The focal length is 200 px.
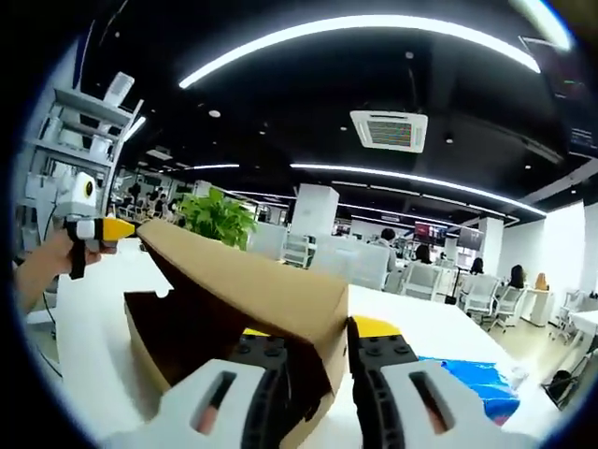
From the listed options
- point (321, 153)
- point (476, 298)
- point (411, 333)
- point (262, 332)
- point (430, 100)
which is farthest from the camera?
point (321, 153)

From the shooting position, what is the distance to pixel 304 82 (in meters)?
1.929

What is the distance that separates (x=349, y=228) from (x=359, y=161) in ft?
6.061

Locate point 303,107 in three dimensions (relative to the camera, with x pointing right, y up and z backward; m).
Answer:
(-0.163, 1.710, -2.419)

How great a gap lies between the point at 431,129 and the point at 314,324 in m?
3.056

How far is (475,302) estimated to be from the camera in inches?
77.51

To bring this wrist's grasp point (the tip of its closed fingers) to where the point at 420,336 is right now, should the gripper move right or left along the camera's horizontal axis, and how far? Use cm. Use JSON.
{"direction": "right", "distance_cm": 30.6}

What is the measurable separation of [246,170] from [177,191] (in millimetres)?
2282

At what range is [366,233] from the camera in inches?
191.68

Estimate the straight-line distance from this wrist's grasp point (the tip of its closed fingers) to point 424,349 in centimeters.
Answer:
45.4

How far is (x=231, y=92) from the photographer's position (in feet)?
7.110

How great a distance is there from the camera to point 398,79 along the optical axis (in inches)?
60.42

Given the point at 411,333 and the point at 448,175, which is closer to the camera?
the point at 411,333

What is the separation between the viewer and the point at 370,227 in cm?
486.1

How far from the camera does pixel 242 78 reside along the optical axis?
1.883m

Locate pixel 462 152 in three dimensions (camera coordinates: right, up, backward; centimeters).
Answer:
(240.5, 122.6, -234.8)

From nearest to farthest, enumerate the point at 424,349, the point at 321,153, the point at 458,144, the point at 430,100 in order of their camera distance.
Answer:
the point at 424,349, the point at 430,100, the point at 458,144, the point at 321,153

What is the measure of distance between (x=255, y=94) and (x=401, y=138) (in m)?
2.128

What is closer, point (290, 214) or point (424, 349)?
point (424, 349)

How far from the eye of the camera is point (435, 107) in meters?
1.762

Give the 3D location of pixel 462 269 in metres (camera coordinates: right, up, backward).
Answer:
(2.665, -0.760, -2.746)

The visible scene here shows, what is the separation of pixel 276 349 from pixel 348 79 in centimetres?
245.3

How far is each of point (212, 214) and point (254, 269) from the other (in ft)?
2.307

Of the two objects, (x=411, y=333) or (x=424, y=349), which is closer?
(x=424, y=349)

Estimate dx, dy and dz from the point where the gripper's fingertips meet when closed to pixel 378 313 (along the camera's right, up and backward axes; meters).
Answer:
(0.221, -0.257, -0.511)

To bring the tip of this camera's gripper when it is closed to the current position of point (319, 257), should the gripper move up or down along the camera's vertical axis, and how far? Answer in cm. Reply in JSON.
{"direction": "down", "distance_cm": 13.4}

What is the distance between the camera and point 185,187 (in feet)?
15.825
